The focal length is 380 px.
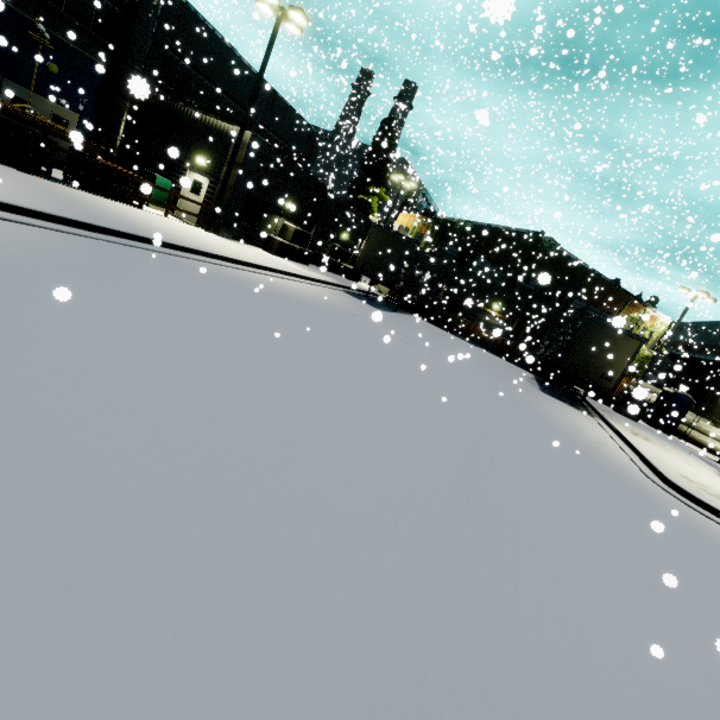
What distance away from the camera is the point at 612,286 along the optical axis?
99.1ft

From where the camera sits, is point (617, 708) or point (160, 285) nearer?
point (617, 708)

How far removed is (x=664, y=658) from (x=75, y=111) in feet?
87.0

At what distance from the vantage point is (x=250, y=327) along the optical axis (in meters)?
7.86

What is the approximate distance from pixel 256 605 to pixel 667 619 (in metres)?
4.78

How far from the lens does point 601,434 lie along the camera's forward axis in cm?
1459

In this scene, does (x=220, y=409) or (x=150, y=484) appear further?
(x=220, y=409)

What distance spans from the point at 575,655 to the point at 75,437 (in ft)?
14.8

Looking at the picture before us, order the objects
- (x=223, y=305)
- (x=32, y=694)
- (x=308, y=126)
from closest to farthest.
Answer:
(x=32, y=694)
(x=223, y=305)
(x=308, y=126)

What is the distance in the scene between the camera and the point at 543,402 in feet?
51.9

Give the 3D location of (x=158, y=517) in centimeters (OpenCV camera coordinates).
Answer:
(-143, 112, 273)

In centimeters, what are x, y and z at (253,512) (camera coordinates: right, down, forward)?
(-88, 126, 317)

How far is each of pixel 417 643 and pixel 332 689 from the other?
768 mm

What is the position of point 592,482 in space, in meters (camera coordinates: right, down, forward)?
(4.94, 2.61, 8.06)

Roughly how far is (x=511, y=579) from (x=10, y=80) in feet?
80.0

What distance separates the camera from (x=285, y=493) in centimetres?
356

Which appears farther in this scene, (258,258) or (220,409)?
(258,258)

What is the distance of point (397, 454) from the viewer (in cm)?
528

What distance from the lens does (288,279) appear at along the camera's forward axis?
16.8 meters

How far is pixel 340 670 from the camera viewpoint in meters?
2.28

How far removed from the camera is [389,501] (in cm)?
415

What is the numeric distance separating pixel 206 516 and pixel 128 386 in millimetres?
1918

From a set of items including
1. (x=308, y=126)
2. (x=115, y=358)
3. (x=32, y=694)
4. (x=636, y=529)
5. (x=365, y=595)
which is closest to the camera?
(x=32, y=694)
